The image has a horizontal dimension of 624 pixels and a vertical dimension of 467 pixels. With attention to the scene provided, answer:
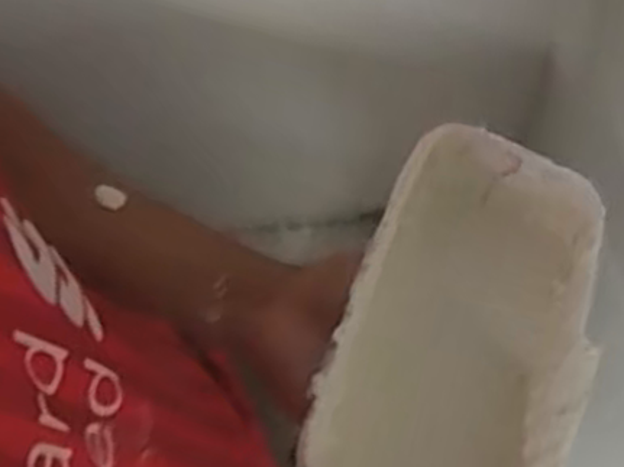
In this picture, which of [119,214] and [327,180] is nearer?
[119,214]

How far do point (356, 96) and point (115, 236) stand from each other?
689 millimetres

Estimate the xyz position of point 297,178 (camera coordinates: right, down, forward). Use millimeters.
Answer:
(-17, -66, 1251)

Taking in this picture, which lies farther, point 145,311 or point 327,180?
point 327,180

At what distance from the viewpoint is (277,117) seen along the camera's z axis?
3.939ft

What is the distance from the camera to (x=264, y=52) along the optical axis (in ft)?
3.754

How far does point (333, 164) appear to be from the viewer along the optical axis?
123.5cm

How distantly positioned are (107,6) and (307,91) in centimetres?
23.2

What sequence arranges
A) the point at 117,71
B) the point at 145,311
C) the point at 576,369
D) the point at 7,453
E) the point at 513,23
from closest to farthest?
the point at 7,453 → the point at 576,369 → the point at 145,311 → the point at 513,23 → the point at 117,71

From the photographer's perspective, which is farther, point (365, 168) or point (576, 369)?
point (365, 168)

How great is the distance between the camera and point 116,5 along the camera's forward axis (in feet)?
3.607

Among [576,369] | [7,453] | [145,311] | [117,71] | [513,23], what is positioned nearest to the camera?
[7,453]

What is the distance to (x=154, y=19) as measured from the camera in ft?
3.662

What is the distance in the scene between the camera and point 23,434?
0.342 meters

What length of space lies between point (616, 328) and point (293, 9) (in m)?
0.464

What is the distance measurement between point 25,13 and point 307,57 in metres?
0.295

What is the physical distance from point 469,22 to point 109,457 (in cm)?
77.1

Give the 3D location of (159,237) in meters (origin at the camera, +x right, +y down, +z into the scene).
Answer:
(-0.075, 0.002, 0.523)

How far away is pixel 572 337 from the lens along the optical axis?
0.457 m

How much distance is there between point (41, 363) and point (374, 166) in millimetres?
890

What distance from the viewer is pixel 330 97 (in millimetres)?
1176

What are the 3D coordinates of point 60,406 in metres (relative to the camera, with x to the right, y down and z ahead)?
(-0.086, 0.060, 0.366)

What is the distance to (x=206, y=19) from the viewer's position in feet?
3.657
